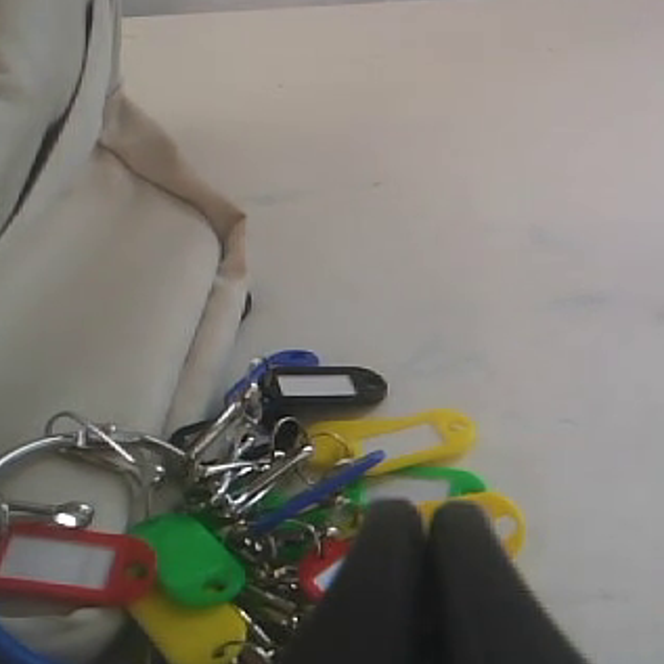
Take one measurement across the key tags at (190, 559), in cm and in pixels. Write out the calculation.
Physical size ≈ 2.0 cm
Opposite edges: (157, 578), (221, 542)
Apparent size = sqrt((221 - 157)^2 + (578 - 542)^2) = 73 px
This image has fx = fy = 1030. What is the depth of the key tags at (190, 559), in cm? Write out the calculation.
Distance from the camera = focal length * physical size / apparent size = 1030 * 2.0 / 73 = 28.2 cm
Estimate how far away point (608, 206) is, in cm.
47.9
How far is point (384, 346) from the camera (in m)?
0.405
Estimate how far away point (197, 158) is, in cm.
53.8
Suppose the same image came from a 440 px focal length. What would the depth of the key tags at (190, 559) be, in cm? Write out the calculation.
Distance from the camera = focal length * physical size / apparent size = 440 * 2.0 / 73 = 12.1 cm
